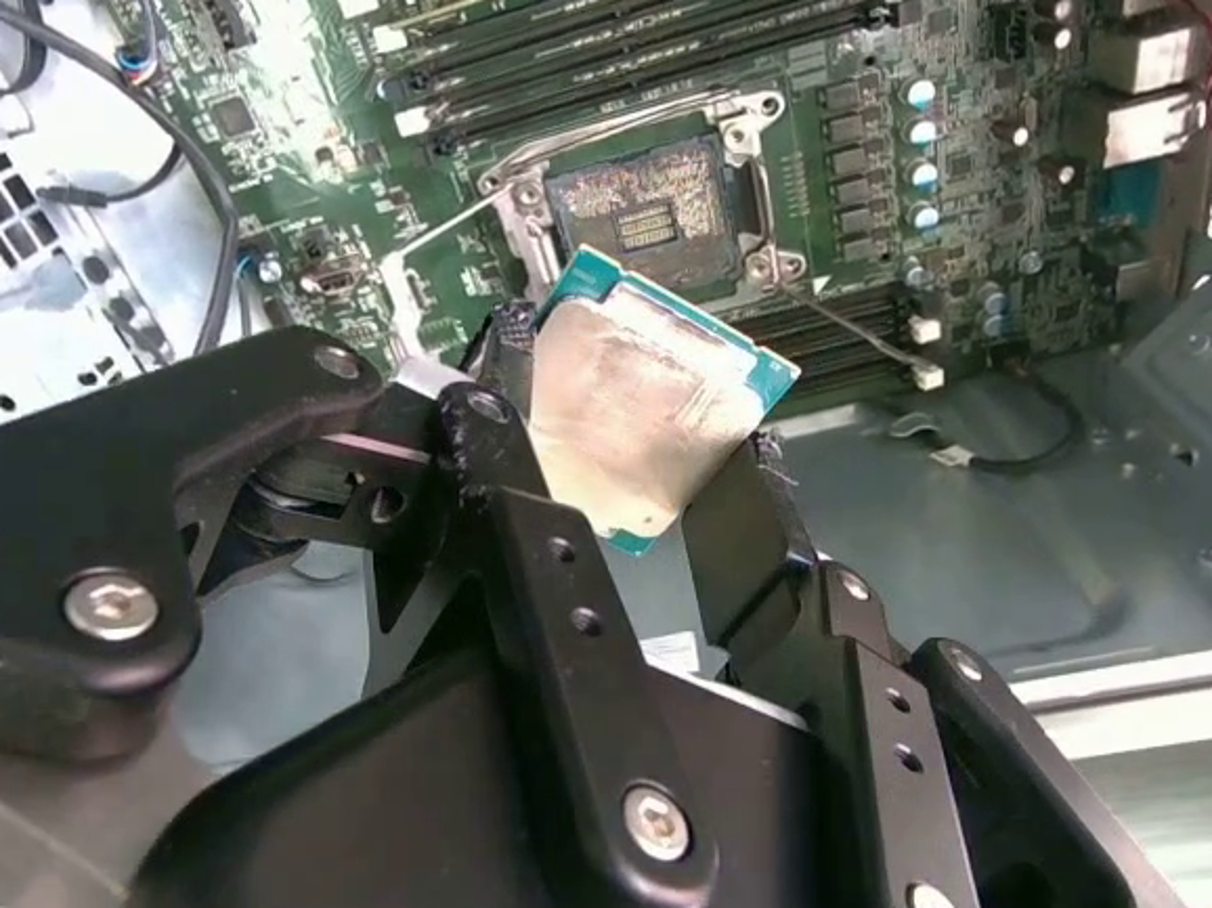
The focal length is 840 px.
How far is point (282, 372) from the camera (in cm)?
9.6
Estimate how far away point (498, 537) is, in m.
0.086
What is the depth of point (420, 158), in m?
0.276
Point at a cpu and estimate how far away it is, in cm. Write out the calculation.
Position in the image: (640, 416)
Edge pixels: (534, 343), (720, 464)
Apparent span = √((720 − 534)² + (464 − 343)²) = 222 px
Physical span ≈ 4.1 cm
Depth = focal length × physical span ÷ apparent span = 840 × 4.1 ÷ 222 = 15.5 cm
